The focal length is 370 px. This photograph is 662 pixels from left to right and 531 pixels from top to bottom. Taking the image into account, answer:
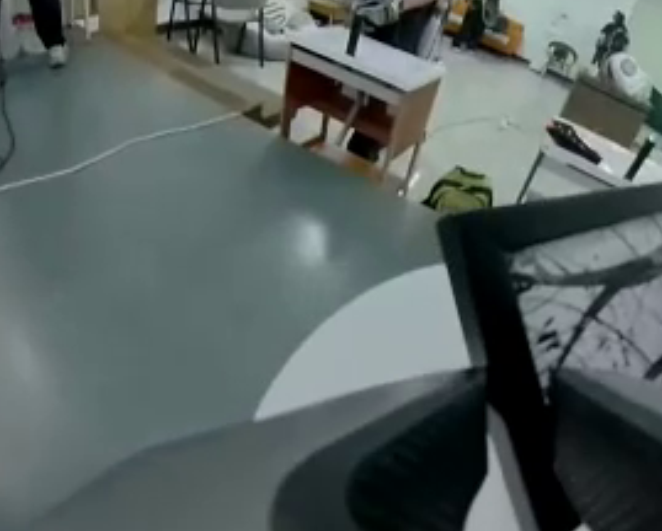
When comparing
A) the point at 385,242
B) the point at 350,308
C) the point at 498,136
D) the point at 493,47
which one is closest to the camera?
the point at 350,308

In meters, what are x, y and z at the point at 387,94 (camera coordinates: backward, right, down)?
(-1.347, 0.180, -0.648)

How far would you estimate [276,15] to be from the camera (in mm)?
3148

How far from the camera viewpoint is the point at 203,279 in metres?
1.23

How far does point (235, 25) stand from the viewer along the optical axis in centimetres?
311.3

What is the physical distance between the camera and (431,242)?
1417 millimetres

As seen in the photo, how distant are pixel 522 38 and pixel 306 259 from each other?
570.5 cm

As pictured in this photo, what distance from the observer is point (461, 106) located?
10.387 feet

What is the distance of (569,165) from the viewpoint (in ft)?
3.52

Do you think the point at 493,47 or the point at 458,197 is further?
the point at 493,47

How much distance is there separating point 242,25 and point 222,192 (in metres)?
2.37

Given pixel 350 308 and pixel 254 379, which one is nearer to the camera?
pixel 350 308

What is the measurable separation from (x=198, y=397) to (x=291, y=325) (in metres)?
0.31

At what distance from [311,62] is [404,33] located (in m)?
0.57

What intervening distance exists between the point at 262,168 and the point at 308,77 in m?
0.50

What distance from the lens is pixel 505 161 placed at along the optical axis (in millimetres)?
2519

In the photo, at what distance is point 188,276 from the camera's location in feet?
4.01

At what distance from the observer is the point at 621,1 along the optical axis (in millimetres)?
3393

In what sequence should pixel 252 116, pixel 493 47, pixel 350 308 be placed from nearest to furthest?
pixel 350 308
pixel 252 116
pixel 493 47

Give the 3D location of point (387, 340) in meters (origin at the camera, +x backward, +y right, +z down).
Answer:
(-0.325, 0.045, 0.064)

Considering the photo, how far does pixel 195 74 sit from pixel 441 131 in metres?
1.80

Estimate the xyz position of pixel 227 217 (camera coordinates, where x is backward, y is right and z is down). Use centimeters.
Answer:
(-140.5, -36.5, -15.8)

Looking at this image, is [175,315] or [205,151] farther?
[205,151]
